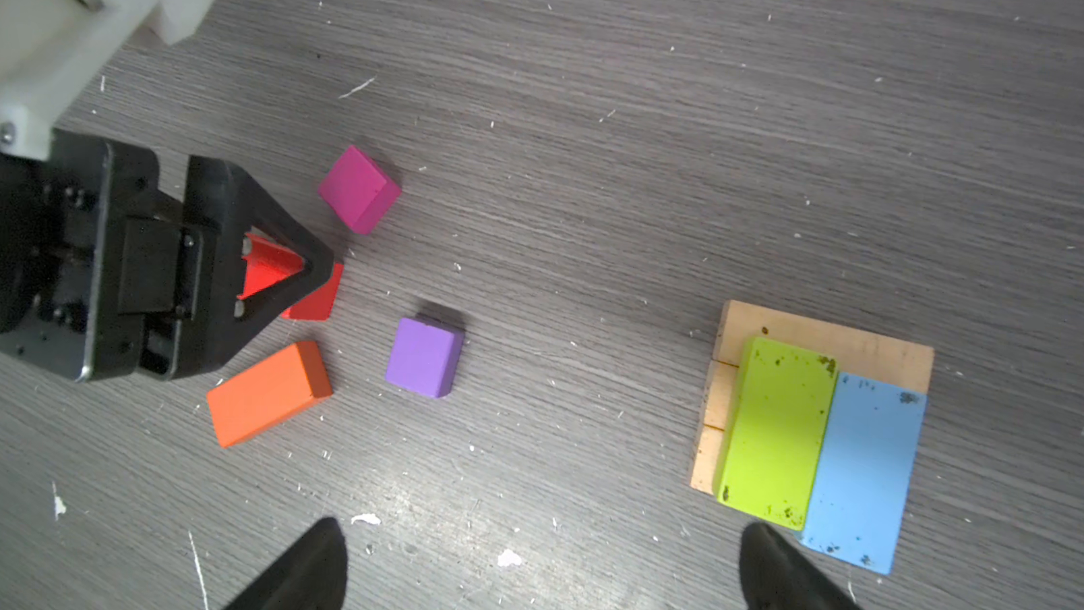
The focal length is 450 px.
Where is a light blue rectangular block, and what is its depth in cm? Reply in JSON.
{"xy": [878, 411], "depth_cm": 15.8}
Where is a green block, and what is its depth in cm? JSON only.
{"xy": [766, 471], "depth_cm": 16.4}
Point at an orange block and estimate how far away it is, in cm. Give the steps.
Pixel: (284, 384)
Edges: (213, 423), (323, 363)
Span in the image = √((323 - 213)² + (423 - 363)²) = 125 px
True span ≈ 6.7 cm
Distance from the camera = focal length × true span / span in the image = 450 × 6.7 / 125 = 24.1 cm
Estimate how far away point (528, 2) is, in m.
0.233
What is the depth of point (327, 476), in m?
0.237
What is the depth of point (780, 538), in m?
0.083
